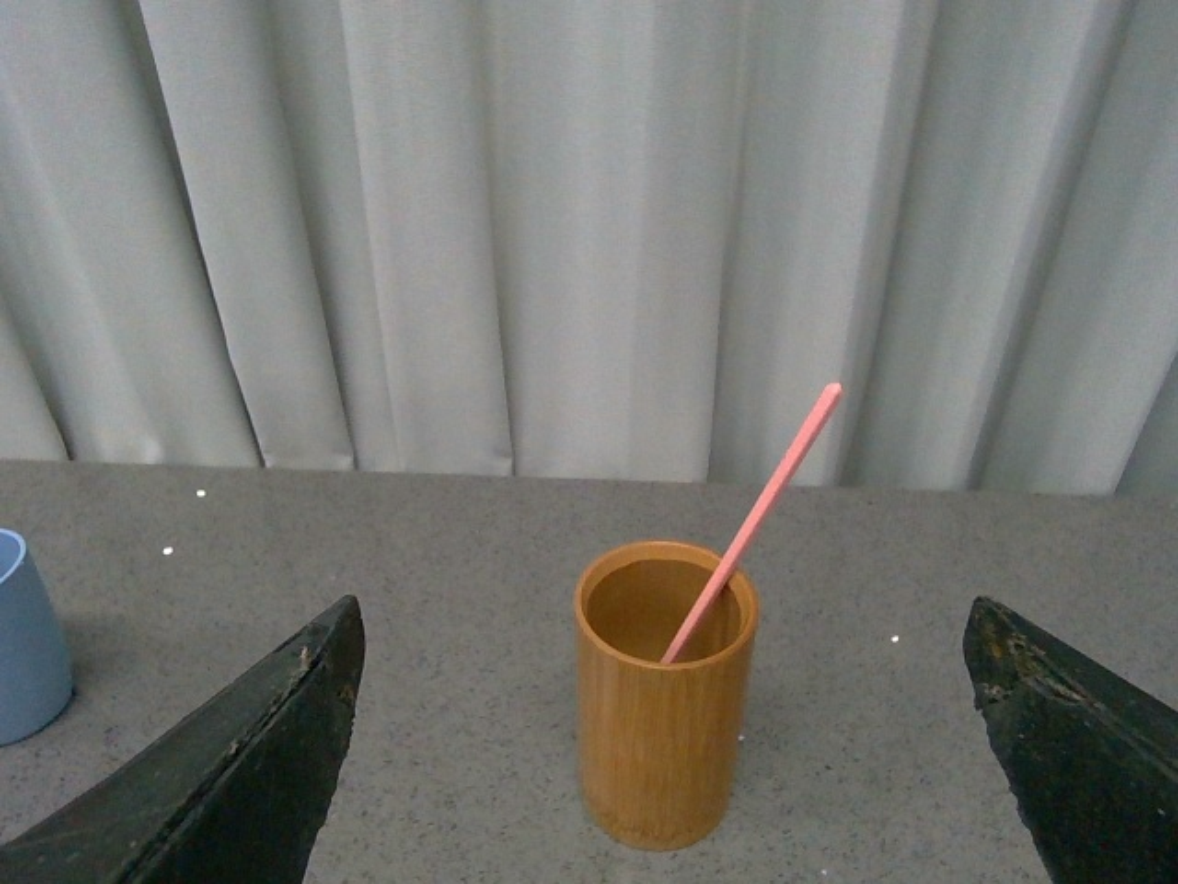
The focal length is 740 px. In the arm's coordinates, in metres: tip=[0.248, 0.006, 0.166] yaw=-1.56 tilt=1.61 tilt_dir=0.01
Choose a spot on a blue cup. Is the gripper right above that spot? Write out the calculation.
Blue cup: at (34, 658)
Going straight down, the gripper lands: below the image
Gap right in the image ≈ -0.323 m
Gap up in the image ≈ 0.220 m
Image right, in the arm's axes = (cos(yaw), sin(yaw)) = (cos(-1.56), sin(-1.56)) = (0.011, -1.000)
Image up, in the arm's axes = (-sin(yaw), cos(yaw)) = (1.000, 0.011)
Move = gap right × image right + gap up × image up = -0.323 × (0.011, -1.000) + 0.220 × (1.000, 0.011) = (0.216, 0.325) m
Target = tip + move = (0.248, 0.006) + (0.216, 0.325) = (0.464, 0.331) m
Distance to move = √(0.216² + 0.325²) = 0.390 m
Lined up (within 0.02 m)? 0.390 ≥ 0.02, so no
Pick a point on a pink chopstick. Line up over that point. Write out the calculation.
Pink chopstick: at (832, 395)
Going straight down, the gripper lands: below the image
Gap right in the image ≈ 0.092 m
Gap up in the image ≈ 0.211 m
Image right, in the arm's axes = (cos(yaw), sin(yaw)) = (cos(-1.56), sin(-1.56)) = (0.011, -1.000)
Image up, in the arm's axes = (-sin(yaw), cos(yaw)) = (1.000, 0.011)
Move = gap right × image right + gap up × image up = 0.092 × (0.011, -1.000) + 0.211 × (1.000, 0.011) = (0.212, -0.090) m
Target = tip + move = (0.248, 0.006) + (0.212, -0.090) = (0.460, -0.084) m
Distance to move = √(0.212² + (-0.090)²) = 0.230 m
Lined up before the move (within 0.02 m)? 0.230 ≥ 0.02, so no
